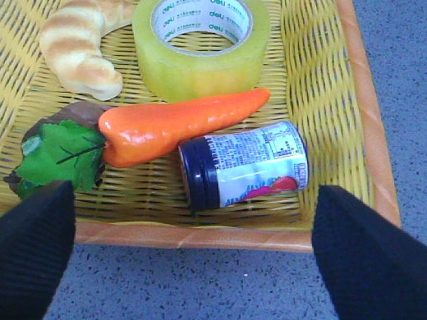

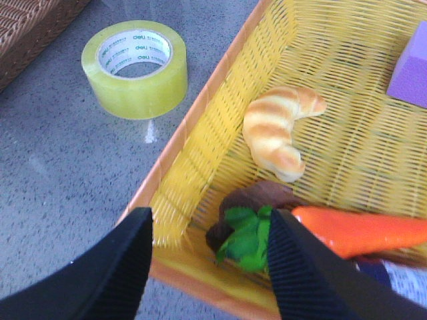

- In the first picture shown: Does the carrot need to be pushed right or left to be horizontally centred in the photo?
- right
